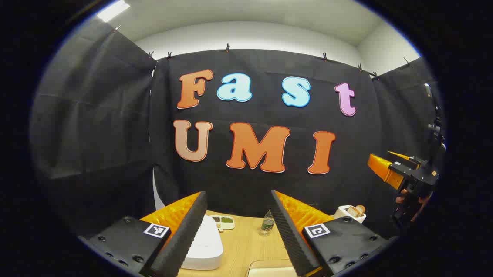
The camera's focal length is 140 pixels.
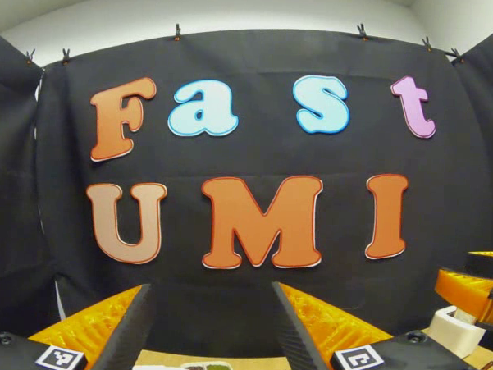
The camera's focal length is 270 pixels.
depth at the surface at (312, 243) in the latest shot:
71.6 cm
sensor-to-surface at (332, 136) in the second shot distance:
75.8 cm
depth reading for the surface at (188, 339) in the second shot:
74.3 cm
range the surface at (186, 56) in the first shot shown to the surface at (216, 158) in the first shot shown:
104.6 cm
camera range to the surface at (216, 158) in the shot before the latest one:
86.7 cm
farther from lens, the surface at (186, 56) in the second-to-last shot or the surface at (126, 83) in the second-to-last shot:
the surface at (186, 56) in the second-to-last shot
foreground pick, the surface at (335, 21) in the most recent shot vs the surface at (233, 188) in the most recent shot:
the surface at (233, 188) in the most recent shot
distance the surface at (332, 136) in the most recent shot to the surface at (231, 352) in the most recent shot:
85.8 cm
